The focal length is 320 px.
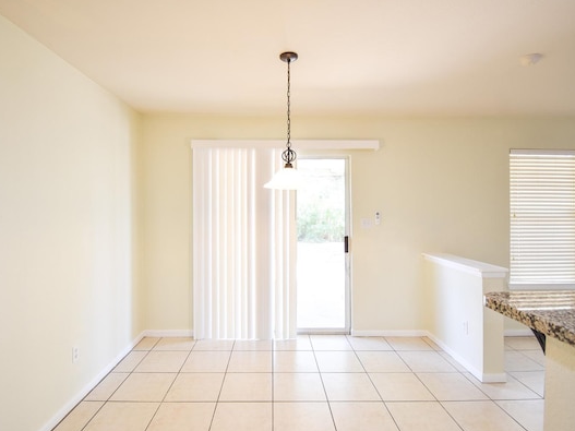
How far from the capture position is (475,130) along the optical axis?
12.4 ft

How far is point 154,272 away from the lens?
3580 millimetres

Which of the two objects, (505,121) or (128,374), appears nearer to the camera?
(128,374)

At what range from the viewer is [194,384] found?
2635mm

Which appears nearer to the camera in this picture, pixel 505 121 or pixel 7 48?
pixel 7 48

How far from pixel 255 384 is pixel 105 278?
61.9 inches

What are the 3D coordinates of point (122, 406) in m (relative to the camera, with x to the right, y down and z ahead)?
(-1.21, 1.40, 2.32)

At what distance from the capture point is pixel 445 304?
10.9ft

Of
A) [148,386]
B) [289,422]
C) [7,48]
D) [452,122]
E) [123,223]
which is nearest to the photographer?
[7,48]

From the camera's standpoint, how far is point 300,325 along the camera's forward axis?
3790mm

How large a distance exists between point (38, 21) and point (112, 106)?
118 centimetres

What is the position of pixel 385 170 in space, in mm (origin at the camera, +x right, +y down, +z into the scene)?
(1113, -513, 3743)

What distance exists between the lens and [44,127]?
1996mm

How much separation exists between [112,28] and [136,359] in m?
2.80

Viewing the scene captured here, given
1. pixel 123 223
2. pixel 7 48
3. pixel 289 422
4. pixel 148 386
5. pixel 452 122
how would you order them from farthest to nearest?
pixel 452 122 > pixel 123 223 > pixel 148 386 > pixel 289 422 > pixel 7 48

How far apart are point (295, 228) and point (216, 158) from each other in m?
1.17

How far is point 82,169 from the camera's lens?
95.2 inches

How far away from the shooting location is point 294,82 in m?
2.68

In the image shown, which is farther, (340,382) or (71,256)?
(340,382)

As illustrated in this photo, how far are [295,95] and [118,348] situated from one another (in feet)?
9.51

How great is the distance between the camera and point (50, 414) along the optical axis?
2051 mm

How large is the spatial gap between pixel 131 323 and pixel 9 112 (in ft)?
7.56

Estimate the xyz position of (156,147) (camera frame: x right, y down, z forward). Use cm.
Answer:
(-148, -76, 356)
